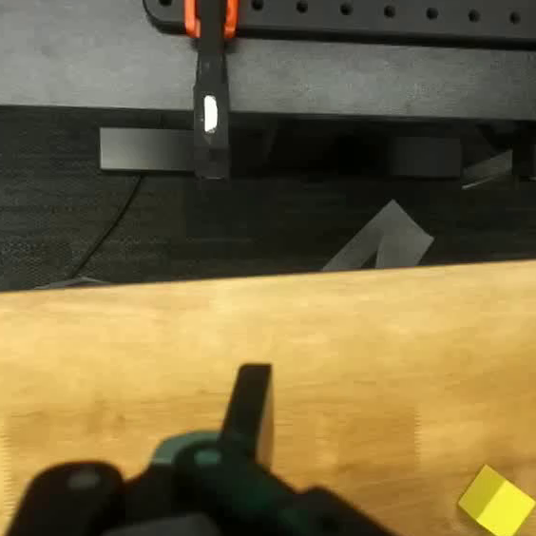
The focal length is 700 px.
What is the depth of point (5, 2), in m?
0.472
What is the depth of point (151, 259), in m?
1.276
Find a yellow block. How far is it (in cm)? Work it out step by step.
Position in the image: (498, 503)
Edges: (469, 485), (522, 524)
Span in the image = √((522 − 469)² + (524 − 485)²) = 66 px
Physical span ≈ 4.3 cm
Depth = focal length × physical span ÷ span in the image = 700 × 4.3 ÷ 66 = 45.6 cm
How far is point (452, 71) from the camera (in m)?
0.510
